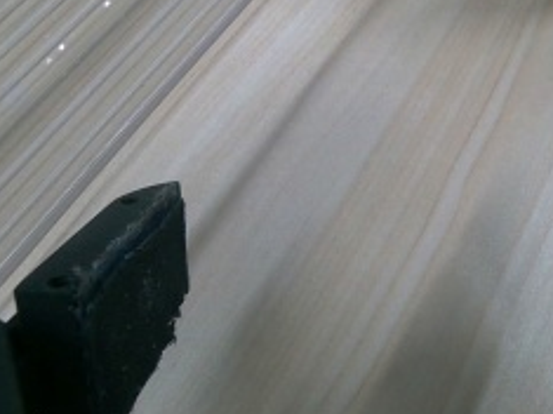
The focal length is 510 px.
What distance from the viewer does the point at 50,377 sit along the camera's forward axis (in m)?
0.07

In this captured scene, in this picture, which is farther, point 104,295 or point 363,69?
point 363,69

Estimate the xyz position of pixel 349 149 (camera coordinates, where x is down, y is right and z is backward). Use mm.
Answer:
(-17, 21, -143)

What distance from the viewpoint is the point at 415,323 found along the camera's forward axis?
12.7cm

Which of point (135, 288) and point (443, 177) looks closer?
point (135, 288)

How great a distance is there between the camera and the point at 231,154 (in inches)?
5.74

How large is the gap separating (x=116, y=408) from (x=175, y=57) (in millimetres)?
111

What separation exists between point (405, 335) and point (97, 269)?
0.08 m

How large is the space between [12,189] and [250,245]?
6.7cm

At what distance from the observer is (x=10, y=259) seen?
0.463ft

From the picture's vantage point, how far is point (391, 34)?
0.15 m

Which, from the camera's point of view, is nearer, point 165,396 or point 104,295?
point 104,295

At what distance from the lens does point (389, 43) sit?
15.4 centimetres

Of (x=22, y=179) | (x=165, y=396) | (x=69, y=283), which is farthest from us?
(x=22, y=179)

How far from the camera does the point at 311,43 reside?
15.6cm

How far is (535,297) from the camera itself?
0.13m

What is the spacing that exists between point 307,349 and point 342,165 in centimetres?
5.0

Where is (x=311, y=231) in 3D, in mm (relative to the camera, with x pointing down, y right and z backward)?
(6, 10, -137)

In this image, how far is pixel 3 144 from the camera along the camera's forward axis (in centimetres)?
15.2

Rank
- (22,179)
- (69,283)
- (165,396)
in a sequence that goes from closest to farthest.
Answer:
(69,283), (165,396), (22,179)

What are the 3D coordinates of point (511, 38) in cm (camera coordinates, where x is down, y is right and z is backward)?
(-5.4, 7.5, -15.1)

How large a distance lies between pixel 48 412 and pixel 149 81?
4.17 inches
